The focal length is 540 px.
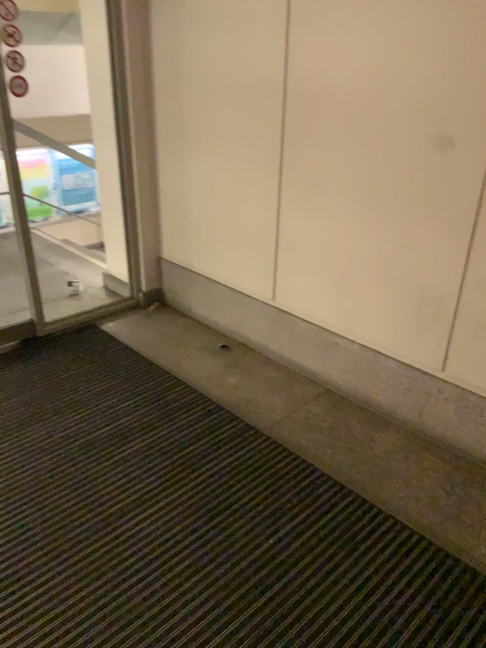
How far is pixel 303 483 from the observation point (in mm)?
2016

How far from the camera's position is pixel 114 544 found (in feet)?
5.76

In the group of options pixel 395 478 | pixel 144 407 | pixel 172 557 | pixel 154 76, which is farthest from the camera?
pixel 154 76

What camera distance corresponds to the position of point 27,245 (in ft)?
9.26

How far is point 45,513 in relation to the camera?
73.7 inches

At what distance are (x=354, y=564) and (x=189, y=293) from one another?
6.18 feet

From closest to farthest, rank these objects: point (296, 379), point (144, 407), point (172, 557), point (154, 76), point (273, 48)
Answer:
point (172, 557), point (273, 48), point (144, 407), point (296, 379), point (154, 76)

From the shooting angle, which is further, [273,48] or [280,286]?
[280,286]

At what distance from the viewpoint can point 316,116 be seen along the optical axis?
220 cm

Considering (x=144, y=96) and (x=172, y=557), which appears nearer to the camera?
(x=172, y=557)

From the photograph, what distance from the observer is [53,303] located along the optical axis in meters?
3.33

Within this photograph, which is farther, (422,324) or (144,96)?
(144,96)

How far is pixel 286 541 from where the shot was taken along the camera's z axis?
1.77m

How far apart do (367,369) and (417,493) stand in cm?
60

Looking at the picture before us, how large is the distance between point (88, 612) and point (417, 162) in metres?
1.81

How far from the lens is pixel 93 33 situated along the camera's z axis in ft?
9.90

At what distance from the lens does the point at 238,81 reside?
96.4 inches

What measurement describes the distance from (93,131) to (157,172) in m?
0.54

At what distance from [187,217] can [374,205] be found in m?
1.23

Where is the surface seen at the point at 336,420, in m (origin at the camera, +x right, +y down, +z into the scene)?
(0.42, 0.45, 2.36)

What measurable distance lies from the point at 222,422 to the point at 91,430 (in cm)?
56

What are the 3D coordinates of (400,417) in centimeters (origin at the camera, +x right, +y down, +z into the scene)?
(69, 44, 234)

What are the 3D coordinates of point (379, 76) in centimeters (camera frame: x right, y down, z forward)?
(50, -87, 194)
